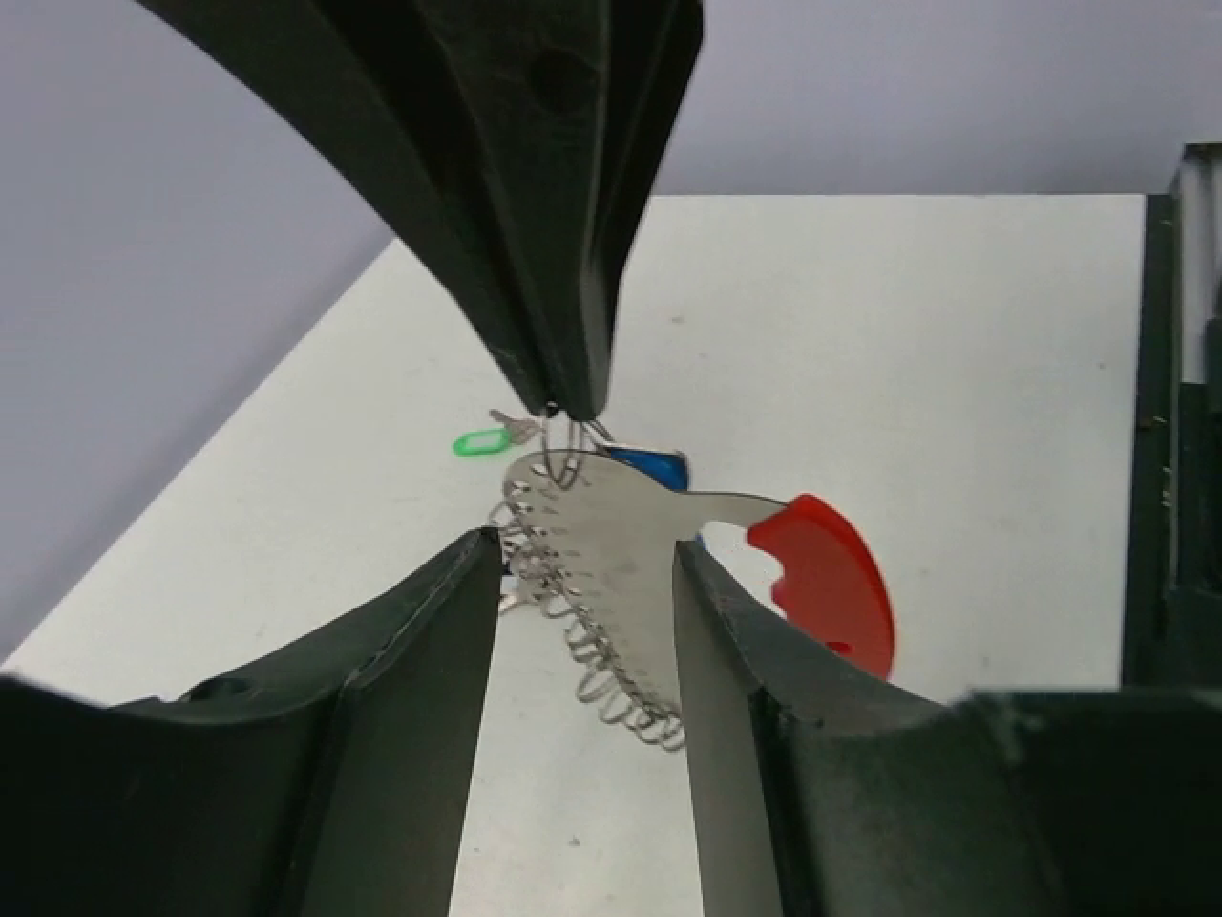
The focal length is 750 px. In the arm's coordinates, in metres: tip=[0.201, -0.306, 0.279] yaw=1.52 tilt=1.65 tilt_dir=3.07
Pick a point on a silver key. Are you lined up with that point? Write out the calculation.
Silver key: at (510, 425)
Spot straight below the gripper: (581, 553)
Gap right in the picture ≈ -0.142 m
Gap up in the picture ≈ 0.334 m
Picture right, in the arm's axes = (cos(yaw), sin(yaw)) = (cos(1.52), sin(1.52)) = (0.051, 0.999)
Picture up, in the arm's axes = (-sin(yaw), cos(yaw)) = (-0.999, 0.051)
Move = gap right × picture right + gap up × picture up = -0.142 × (0.051, 0.999) + 0.334 × (-0.999, 0.051) = (-0.341, -0.125) m
Goal = tip + move = (0.201, -0.306) + (-0.341, -0.125) = (-0.140, -0.431) m
Distance to move = √((-0.341)² + (-0.125)²) = 0.363 m
Lined up (within 0.02 m)? 0.363 ≥ 0.02, so no
